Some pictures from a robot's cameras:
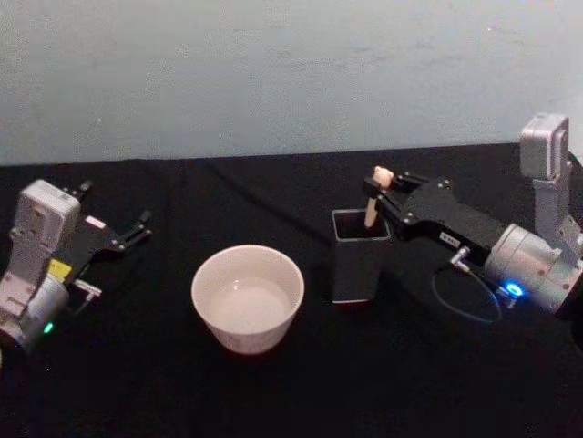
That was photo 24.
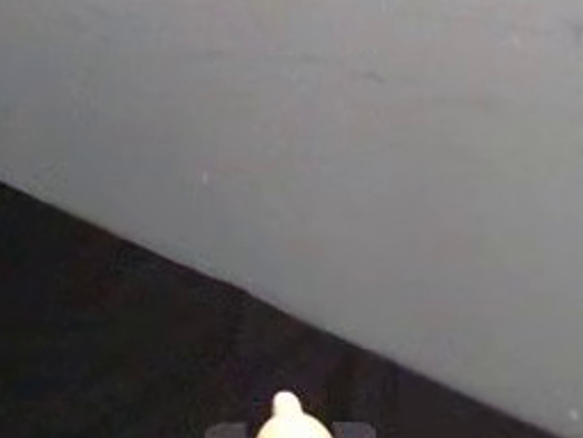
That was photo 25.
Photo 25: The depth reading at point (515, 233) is 48 centimeters.
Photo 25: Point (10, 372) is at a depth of 56 centimeters.
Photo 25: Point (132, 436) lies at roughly 50 centimeters from the camera.
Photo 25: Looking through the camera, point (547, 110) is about 45 centimeters away.
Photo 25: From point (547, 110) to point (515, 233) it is 7 centimeters.
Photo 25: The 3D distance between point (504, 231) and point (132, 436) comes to 23 centimeters.
